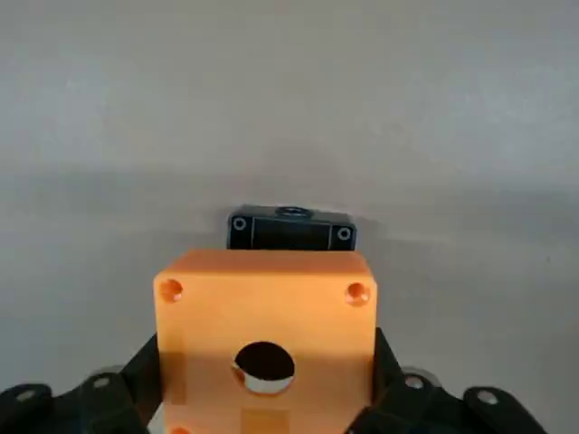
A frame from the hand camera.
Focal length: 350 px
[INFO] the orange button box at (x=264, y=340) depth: 4.7 inches
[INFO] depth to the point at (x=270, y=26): 7.9 inches
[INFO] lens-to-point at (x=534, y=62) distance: 7.7 inches
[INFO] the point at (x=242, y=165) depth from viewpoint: 8.4 inches
